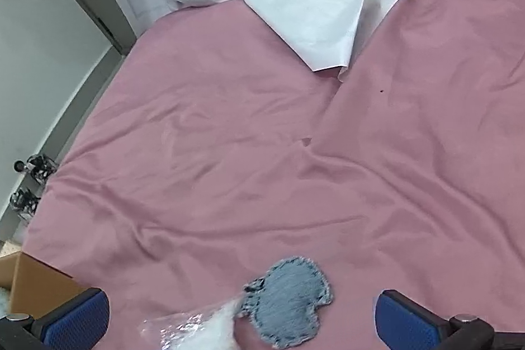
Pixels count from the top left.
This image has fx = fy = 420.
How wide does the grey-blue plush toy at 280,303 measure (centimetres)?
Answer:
5.9 cm.
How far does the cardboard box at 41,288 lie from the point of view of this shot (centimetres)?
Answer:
33.8 cm.
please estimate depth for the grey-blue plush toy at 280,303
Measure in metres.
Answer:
0.277 m.
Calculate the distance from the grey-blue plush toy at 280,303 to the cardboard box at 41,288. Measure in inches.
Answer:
8.5 in.
